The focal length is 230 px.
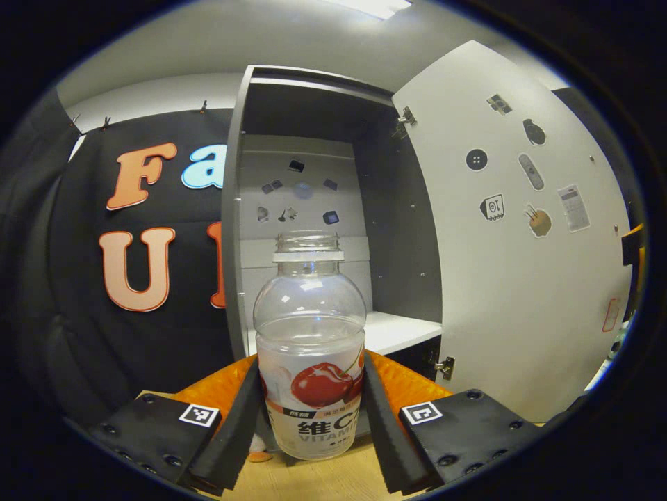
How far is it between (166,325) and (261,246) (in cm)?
42.8

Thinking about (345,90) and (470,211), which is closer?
(470,211)

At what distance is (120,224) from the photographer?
0.478 metres

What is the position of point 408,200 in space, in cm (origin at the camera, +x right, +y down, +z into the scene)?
(16.6, -12.3, 45.9)

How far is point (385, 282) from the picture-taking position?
54.7cm

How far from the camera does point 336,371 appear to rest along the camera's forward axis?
9.3 cm

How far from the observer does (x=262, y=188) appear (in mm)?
543

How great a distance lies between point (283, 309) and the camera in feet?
0.330

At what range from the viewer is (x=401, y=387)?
88 mm

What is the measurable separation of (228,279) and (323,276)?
14.5 centimetres

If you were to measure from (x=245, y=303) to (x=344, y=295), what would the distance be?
17.38 inches

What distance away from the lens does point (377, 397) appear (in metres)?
0.083

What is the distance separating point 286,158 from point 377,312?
0.552m

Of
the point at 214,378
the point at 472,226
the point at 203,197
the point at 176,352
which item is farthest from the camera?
the point at 203,197

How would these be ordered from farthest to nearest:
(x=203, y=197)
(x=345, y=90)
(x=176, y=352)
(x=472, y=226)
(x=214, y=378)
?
(x=203, y=197)
(x=176, y=352)
(x=345, y=90)
(x=472, y=226)
(x=214, y=378)

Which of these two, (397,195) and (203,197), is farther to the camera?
(203,197)

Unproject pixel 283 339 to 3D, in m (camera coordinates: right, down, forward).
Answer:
(-0.023, 0.048, 0.096)

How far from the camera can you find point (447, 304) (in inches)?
13.94

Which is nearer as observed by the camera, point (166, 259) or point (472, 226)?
point (472, 226)

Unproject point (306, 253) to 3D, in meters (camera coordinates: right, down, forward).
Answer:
(-0.013, 0.002, 0.106)

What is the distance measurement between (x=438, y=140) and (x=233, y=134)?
0.354m

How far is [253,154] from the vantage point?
1.814 ft

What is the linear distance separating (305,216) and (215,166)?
0.440m
